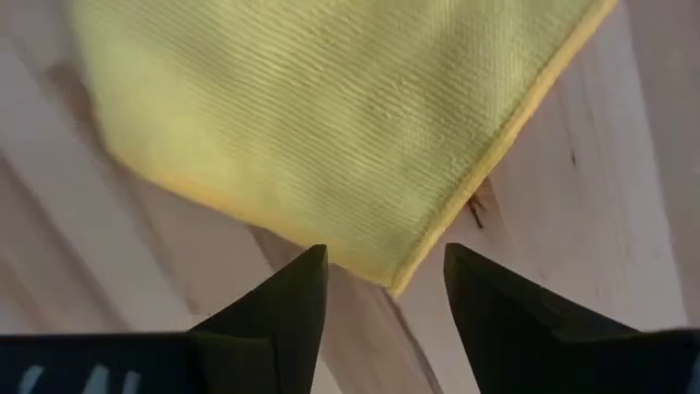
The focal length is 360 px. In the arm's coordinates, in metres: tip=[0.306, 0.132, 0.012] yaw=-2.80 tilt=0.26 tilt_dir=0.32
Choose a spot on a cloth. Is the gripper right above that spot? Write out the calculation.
Cloth: at (324, 115)
Where the gripper would land: (396, 235)
Offset right in the image ≈ -0.024 m
Offset up in the image ≈ 0.040 m
Image right, in the arm's axes = (cos(yaw), sin(yaw)) = (cos(-2.80), sin(-2.80)) = (-0.942, -0.335)
Image up, in the arm's axes = (-sin(yaw), cos(yaw)) = (0.335, -0.942)
Move = offset right * image right + offset up * image up = -0.024 * (-0.942, -0.335) + 0.040 * (0.335, -0.942) = (0.036, -0.030) m
New position = tip + move = (0.306, 0.132) + (0.036, -0.030) = (0.342, 0.102) m
Distance to move = sqrt(0.036^2 + (-0.030)^2) = 0.047 m
Lined up (within 0.02 m)? 0.047 >= 0.02, so no
